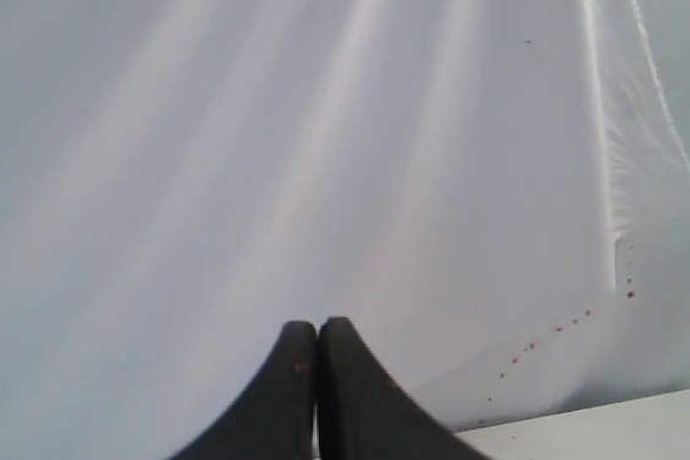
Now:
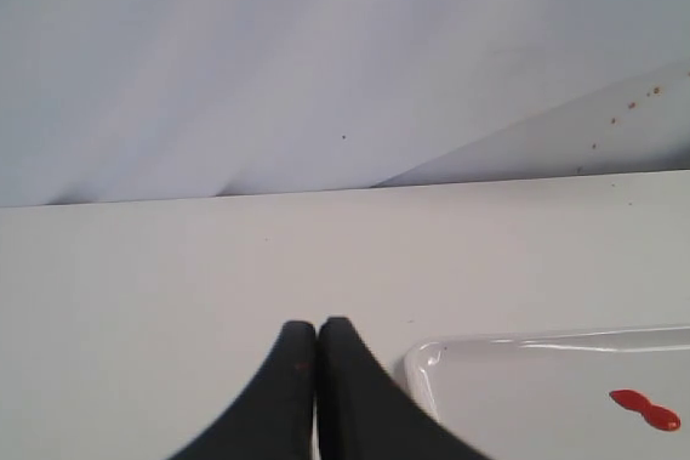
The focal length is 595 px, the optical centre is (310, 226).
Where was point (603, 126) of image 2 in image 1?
[494, 381]
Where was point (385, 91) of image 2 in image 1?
hidden
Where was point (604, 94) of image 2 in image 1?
[488, 353]
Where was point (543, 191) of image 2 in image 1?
hidden
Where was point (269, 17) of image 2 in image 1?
[181, 318]
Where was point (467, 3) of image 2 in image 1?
[357, 291]
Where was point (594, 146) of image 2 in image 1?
[490, 398]
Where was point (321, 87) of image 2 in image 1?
[234, 374]
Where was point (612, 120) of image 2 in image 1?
[501, 375]
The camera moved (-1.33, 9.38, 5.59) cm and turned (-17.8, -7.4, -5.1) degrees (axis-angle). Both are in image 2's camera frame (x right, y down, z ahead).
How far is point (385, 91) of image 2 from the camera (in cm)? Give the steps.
In image 1: hidden, so can't triangulate
Estimated depth ~ 63.3 cm
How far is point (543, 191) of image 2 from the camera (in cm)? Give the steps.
In image 1: hidden, so can't triangulate
Estimated depth ~ 65.3 cm
